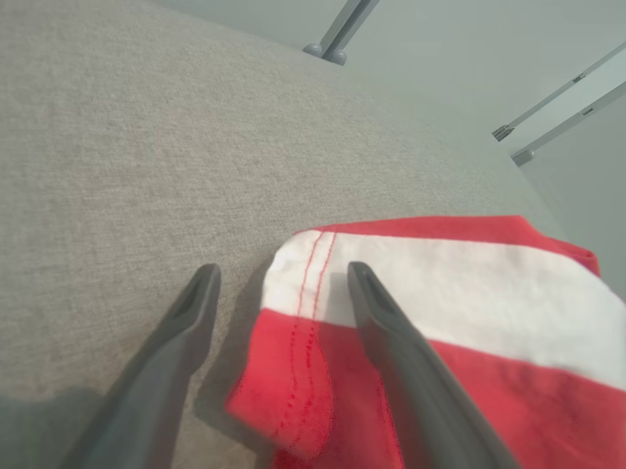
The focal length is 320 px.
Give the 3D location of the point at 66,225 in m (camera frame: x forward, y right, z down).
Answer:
(0.098, -0.081, -0.003)

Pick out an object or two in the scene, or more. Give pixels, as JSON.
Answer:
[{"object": "garment", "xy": [460, 306]}]

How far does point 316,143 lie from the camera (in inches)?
8.43

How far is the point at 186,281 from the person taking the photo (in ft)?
0.376

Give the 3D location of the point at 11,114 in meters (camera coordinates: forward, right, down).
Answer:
(0.103, -0.109, -0.043)

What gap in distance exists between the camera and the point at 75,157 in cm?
11.0

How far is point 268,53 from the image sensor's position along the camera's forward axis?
0.779 ft

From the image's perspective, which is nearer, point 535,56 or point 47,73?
point 47,73

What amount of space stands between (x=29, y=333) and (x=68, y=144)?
0.069 meters

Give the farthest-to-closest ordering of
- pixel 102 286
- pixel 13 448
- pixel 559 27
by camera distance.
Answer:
pixel 559 27, pixel 102 286, pixel 13 448

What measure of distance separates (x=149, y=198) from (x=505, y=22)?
0.821 m

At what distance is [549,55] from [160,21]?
0.940 metres

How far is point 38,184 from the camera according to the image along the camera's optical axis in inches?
3.87

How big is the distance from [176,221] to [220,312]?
4.0 centimetres

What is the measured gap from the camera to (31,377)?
7.7 centimetres

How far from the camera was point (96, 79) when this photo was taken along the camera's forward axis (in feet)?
0.432

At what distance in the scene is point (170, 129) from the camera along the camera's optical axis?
14.3 centimetres

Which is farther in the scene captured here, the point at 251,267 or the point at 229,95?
the point at 229,95
